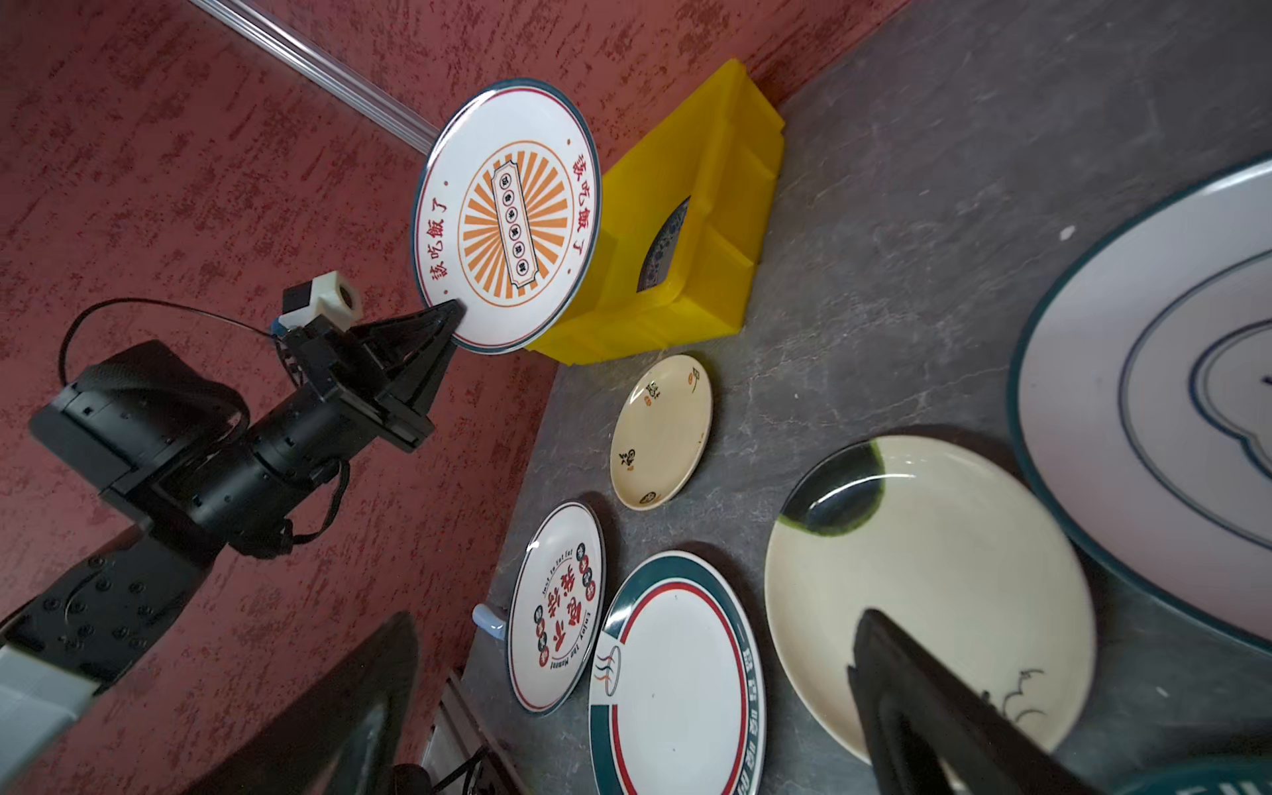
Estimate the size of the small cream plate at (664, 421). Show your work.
Physical size: about 15.2 cm
Opposite edges: (635, 510), (687, 355)
Apparent size = sqrt((687 - 635)^2 + (510 - 355)^2) = 163 px
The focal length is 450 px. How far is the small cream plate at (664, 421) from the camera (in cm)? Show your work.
Depth = focal length * physical size / apparent size = 450 * 15.2 / 163 = 42.0 cm
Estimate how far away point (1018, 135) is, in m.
0.279
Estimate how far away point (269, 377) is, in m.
0.601
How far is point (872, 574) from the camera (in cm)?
25.3
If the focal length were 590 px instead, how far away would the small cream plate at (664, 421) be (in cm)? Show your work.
Depth = focal length * physical size / apparent size = 590 * 15.2 / 163 = 55.0 cm
